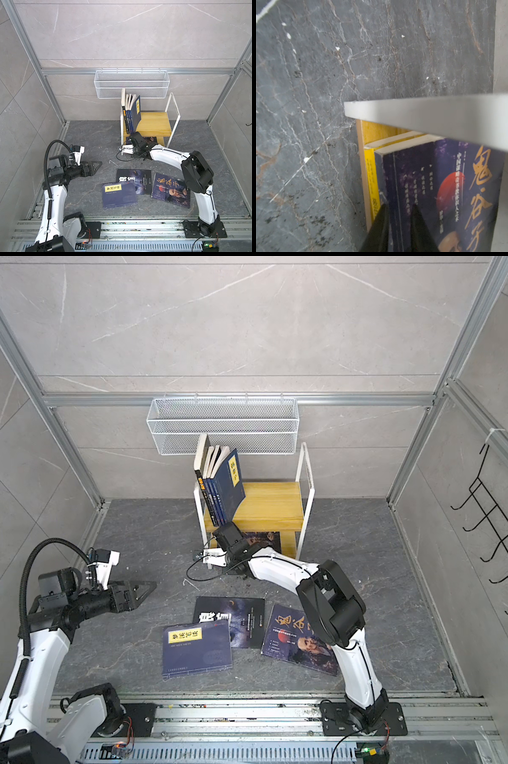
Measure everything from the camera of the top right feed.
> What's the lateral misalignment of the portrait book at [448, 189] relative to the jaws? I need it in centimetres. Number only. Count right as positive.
+3.5
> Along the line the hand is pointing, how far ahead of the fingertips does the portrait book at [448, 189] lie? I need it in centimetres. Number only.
1.8
